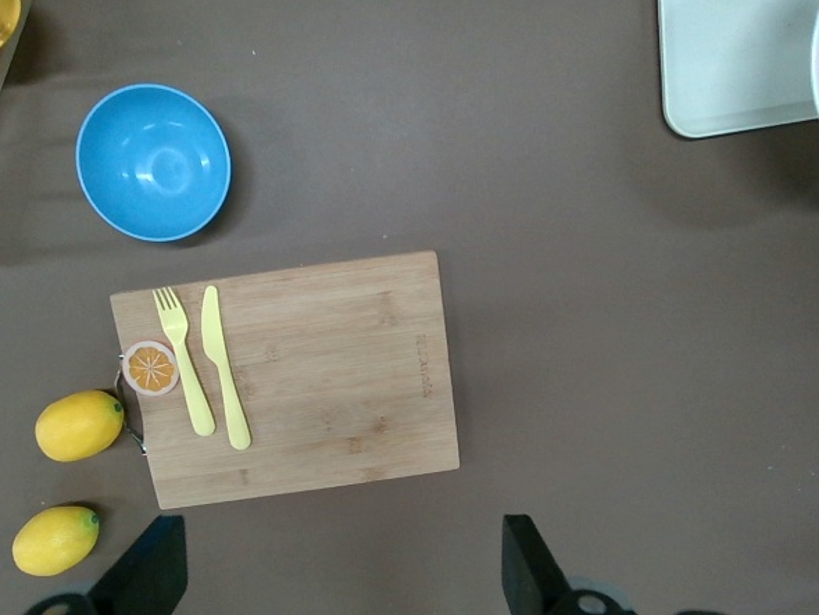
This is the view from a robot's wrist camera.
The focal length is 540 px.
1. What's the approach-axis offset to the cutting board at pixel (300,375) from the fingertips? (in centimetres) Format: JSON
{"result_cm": 39.2}
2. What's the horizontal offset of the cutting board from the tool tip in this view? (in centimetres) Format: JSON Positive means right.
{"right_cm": -7.2}
